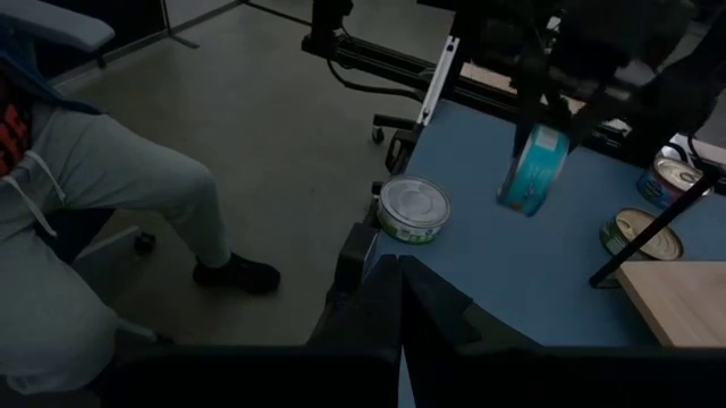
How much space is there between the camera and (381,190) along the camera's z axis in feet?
1.397

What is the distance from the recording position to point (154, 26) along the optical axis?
216.9cm

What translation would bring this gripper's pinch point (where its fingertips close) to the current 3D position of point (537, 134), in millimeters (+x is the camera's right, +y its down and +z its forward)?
(133, -78, 199)

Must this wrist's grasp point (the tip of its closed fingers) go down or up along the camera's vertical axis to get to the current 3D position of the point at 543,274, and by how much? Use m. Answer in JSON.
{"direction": "down", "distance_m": 0.061}

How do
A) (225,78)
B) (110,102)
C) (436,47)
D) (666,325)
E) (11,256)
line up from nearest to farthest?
1. (666,325)
2. (11,256)
3. (110,102)
4. (225,78)
5. (436,47)

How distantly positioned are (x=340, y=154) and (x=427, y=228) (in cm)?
140.3

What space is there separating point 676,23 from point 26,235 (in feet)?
2.590

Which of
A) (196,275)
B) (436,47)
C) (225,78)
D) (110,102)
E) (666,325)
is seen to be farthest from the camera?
(436,47)

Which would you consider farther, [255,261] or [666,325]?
[255,261]

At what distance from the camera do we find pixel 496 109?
0.652 meters

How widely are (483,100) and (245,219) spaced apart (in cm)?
104.7

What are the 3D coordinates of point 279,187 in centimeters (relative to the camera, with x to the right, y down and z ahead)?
(-36.4, -7.8, 156.7)

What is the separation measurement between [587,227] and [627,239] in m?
0.055

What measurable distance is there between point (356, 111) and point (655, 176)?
5.360 ft

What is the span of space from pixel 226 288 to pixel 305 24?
214.9cm

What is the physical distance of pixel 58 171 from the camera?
57.4cm

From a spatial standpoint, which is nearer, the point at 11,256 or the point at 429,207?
the point at 429,207

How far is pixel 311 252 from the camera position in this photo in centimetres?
137.6

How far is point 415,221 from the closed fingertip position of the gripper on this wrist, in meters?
0.301

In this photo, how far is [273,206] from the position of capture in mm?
1491

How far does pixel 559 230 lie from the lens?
483 mm

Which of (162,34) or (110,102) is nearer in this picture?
(110,102)

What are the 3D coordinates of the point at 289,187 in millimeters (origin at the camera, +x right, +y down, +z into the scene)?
(-323, -79, 1577)

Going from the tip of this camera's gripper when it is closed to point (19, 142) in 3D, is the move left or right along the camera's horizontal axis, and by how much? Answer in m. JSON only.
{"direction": "left", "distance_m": 0.497}

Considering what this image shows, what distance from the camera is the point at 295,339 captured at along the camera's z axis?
115.3cm

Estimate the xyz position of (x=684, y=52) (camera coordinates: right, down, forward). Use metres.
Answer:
(0.461, -0.222, 0.530)

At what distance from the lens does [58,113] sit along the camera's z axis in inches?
22.49
